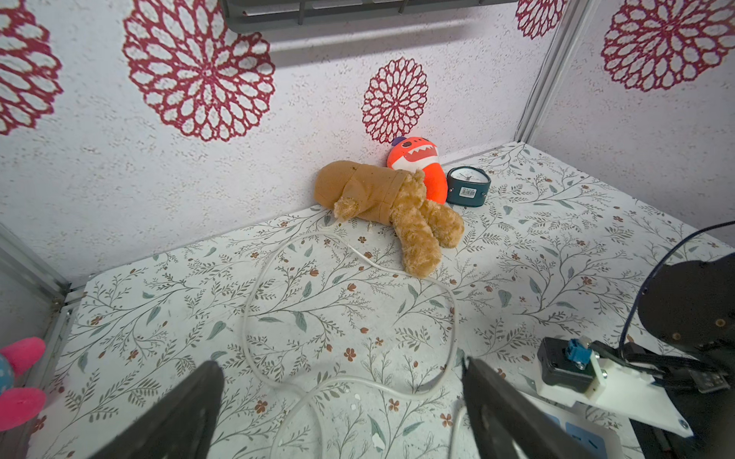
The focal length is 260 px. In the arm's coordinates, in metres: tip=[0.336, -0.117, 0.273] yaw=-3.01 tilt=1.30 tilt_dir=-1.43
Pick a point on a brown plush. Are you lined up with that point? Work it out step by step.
Brown plush: pixel (373, 193)
Where the gripper would land, going straight down: below the image
Offset right in the image ≈ 0.036 m
Offset up in the image ≈ 0.346 m
Image right, in the arm's axes = (cos(yaw), sin(yaw)) = (cos(-3.01), sin(-3.01)) = (-0.991, -0.131)
Image up, in the arm's axes = (-sin(yaw), cos(yaw)) = (0.131, -0.991)
Move = offset right * image right + offset up * image up = 0.036 * (-0.991, -0.131) + 0.346 * (0.131, -0.991) = (0.010, -0.348) m
Goal = tip + move = (0.336, -0.117) + (0.010, -0.348) = (0.346, -0.465) m
Distance to move = sqrt(0.010^2 + (-0.348)^2) = 0.348 m
Lined up (within 0.02 m)? 0.348 >= 0.02, so no
